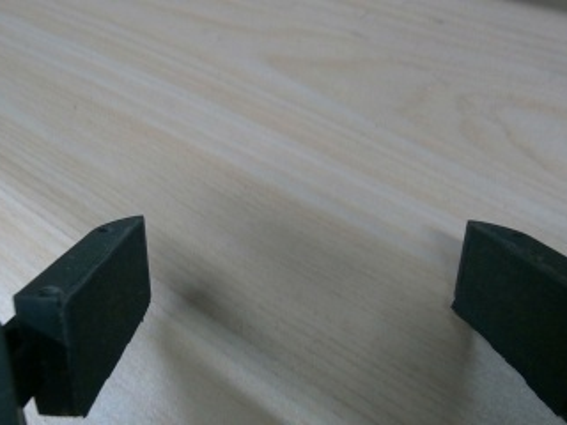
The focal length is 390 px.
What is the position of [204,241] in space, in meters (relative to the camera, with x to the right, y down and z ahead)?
(-0.024, 0.009, 0.117)

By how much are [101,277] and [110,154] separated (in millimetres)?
80

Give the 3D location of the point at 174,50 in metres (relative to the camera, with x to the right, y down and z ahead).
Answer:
(-0.047, -0.070, 0.165)

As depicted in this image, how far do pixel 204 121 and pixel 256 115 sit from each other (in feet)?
0.06

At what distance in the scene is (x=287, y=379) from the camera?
9.6 centimetres

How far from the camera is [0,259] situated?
0.380 feet

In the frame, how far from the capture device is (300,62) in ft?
0.52

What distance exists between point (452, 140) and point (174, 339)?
11.0 cm

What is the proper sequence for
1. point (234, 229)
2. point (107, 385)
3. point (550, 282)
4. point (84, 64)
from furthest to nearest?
point (84, 64) → point (234, 229) → point (107, 385) → point (550, 282)

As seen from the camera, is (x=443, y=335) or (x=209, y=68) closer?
(x=443, y=335)

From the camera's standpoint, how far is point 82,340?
0.06m

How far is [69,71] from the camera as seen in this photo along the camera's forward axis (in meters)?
0.16

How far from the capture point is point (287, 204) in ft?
0.40

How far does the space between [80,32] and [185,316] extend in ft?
0.49

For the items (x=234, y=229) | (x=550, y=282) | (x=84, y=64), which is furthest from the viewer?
(x=84, y=64)

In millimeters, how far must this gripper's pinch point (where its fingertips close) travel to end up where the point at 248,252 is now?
15

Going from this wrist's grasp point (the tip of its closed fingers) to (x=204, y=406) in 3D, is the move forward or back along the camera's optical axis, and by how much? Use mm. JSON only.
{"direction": "back", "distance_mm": 19}

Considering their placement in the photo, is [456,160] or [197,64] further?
[197,64]

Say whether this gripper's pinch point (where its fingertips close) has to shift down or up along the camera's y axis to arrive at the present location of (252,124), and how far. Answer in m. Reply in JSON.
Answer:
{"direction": "up", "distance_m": 0.038}

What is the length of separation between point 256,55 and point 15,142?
3.94 inches

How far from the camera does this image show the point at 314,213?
12.1cm

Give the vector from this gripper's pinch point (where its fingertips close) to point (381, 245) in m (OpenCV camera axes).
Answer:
(0.025, 0.003, 0.002)

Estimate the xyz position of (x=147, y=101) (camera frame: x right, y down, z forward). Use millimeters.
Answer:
(-53, -44, 149)

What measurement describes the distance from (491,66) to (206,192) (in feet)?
0.40

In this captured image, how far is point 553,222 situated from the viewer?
11.7 centimetres

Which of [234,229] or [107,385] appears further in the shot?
[234,229]

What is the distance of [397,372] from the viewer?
9.7 centimetres
